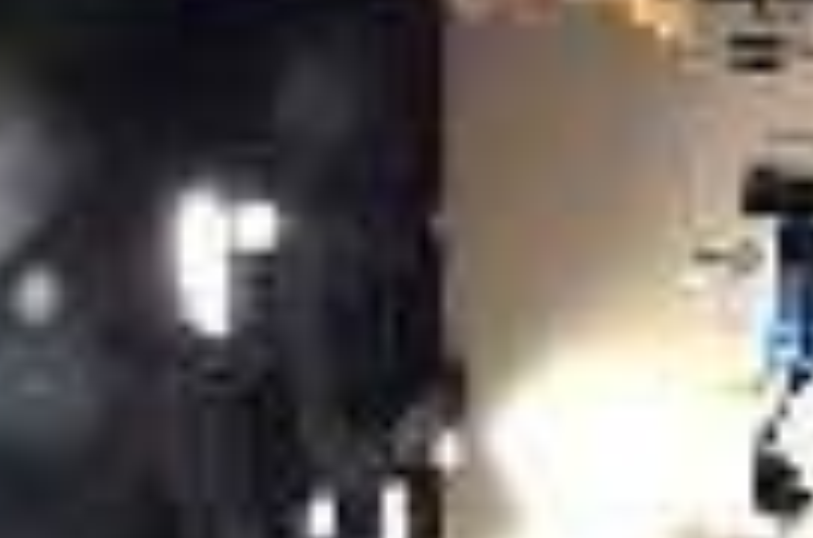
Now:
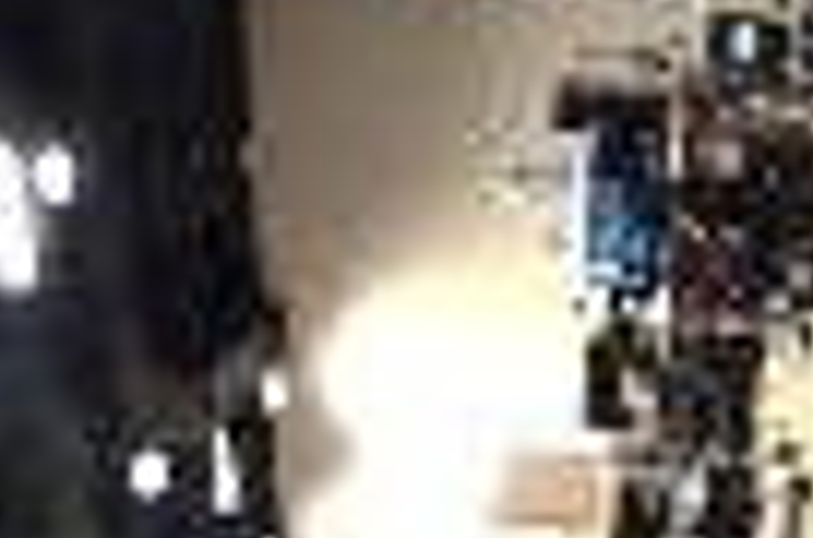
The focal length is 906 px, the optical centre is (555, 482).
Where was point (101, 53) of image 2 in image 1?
[304, 115]
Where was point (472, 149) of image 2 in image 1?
[661, 230]
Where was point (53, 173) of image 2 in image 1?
[255, 224]
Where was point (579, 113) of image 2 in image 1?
[768, 197]
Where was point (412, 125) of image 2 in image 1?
[605, 204]
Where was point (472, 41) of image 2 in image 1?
[669, 126]
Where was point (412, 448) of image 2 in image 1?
[583, 522]
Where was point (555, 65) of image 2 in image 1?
[748, 151]
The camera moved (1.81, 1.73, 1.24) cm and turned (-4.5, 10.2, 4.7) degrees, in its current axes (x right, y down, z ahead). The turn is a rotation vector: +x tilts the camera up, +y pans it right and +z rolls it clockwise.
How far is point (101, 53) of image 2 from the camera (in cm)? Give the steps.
Same point in image 1: (304, 115)
Lens distortion: too large to triangulate
Estimated depth ~ 417.5 cm
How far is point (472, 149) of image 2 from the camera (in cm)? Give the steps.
Same point in image 1: (661, 230)
Lens distortion: too large to triangulate
Estimated depth ~ 527.0 cm
